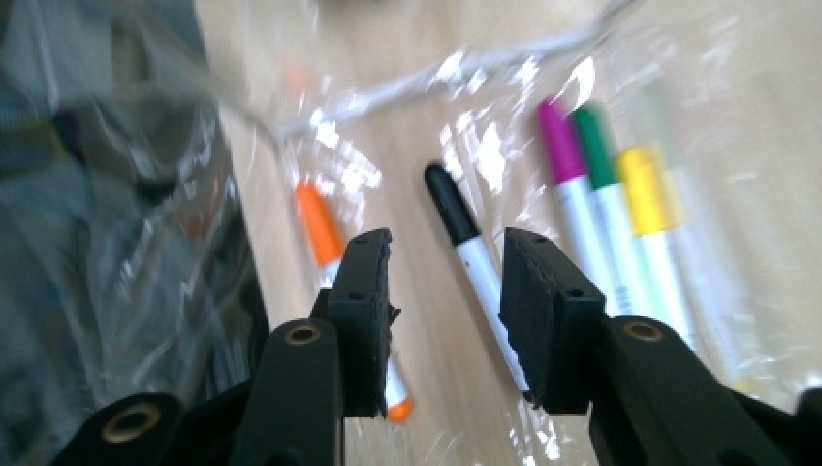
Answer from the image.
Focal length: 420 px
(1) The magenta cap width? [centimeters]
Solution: 1.6 centimeters
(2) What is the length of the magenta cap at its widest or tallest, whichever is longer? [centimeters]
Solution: 4.5 centimeters
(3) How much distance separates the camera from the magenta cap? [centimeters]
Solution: 22.0 centimeters
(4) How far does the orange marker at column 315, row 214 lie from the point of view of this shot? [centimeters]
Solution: 22.3 centimeters
